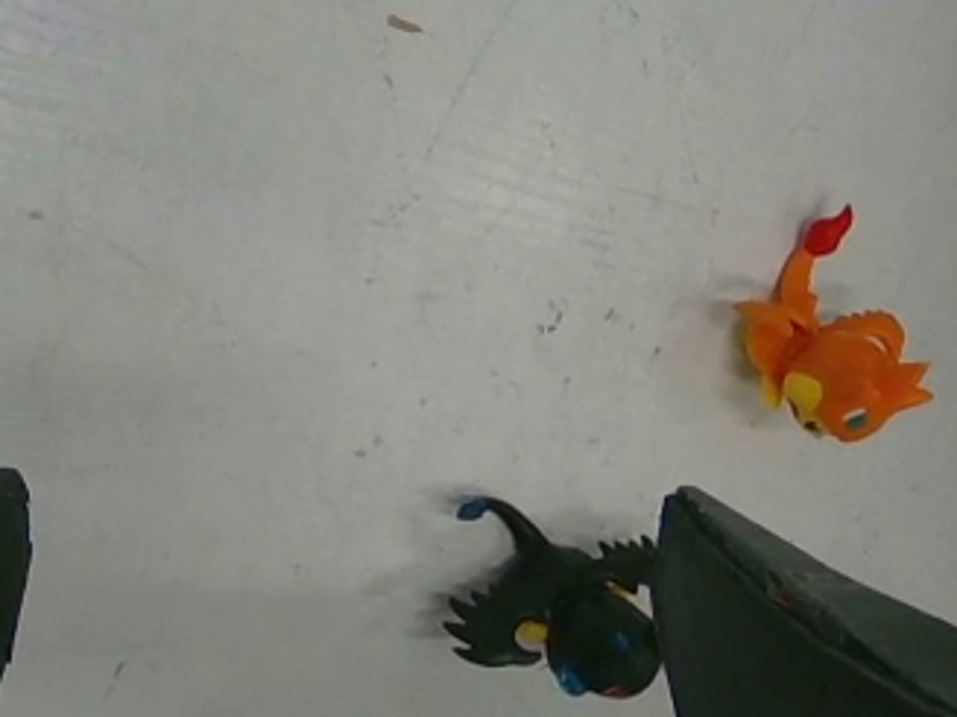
Input: In a photo editor, should I drag the orange winged toy near (838, 373) left or right to bring it horizontally closer to the black winged toy near (560, 607)? Format: JSON
Output: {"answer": "left"}
Input: Which arrow key, left or right, moves a cursor on this image from the orange winged toy near (838, 373) toward the black winged toy near (560, 607)? Format: JSON
Output: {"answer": "left"}
